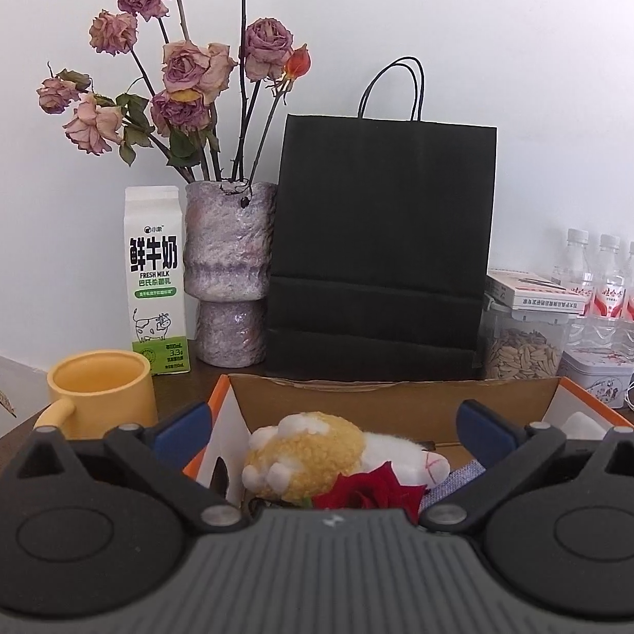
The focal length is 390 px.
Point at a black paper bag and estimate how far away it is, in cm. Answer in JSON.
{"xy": [379, 243], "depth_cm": 43.4}
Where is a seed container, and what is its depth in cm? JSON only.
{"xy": [523, 341], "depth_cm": 43.2}
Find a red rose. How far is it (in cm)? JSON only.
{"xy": [371, 490], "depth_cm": 16.8}
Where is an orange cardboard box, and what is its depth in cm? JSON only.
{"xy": [389, 390], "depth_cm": 32.1}
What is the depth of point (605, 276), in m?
0.462
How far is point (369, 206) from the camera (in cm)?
42.8
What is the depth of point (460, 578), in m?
0.043
